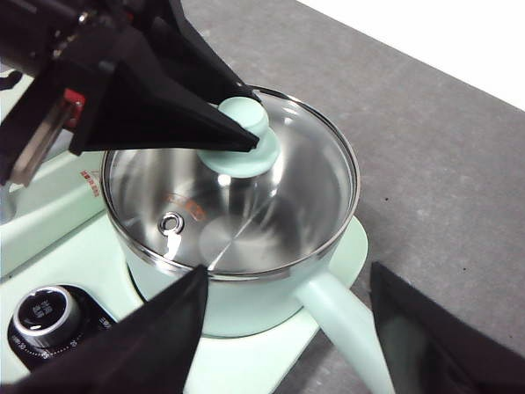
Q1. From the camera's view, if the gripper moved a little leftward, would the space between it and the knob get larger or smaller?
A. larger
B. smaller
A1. B. smaller

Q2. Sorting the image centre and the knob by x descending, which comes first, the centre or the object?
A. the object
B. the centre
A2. B. the centre

